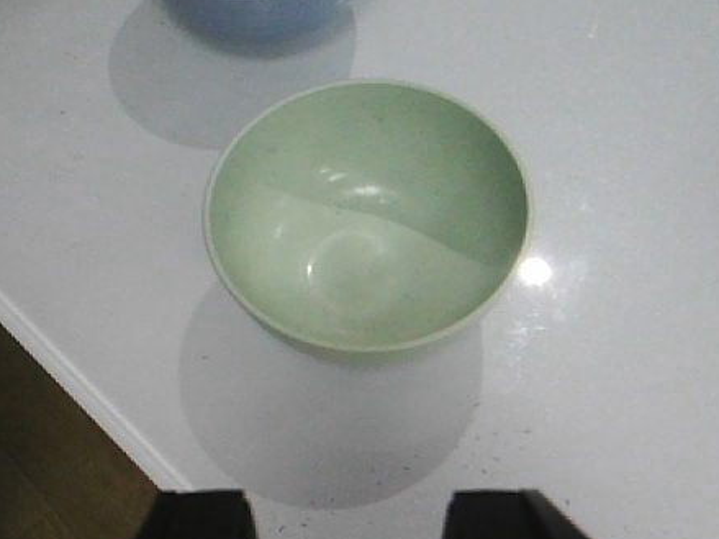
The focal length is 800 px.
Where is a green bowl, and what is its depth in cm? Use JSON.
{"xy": [366, 207], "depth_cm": 38.9}
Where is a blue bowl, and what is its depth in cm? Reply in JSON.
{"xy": [231, 0], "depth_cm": 39.3}
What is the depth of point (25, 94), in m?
0.454
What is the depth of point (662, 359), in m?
0.372
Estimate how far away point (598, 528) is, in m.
0.337
